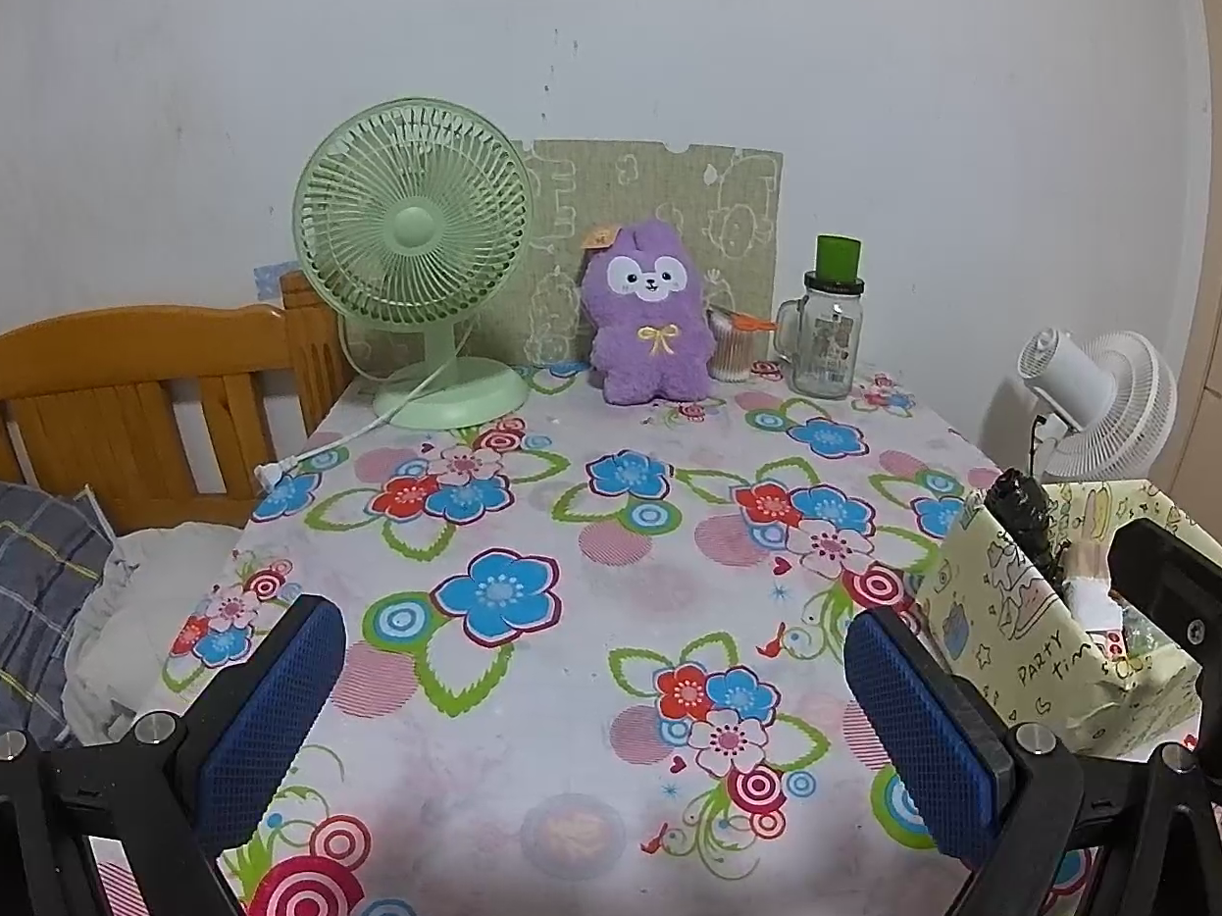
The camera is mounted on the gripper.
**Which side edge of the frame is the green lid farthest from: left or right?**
left

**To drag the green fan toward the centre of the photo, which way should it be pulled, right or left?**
right

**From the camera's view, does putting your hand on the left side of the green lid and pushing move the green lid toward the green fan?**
no

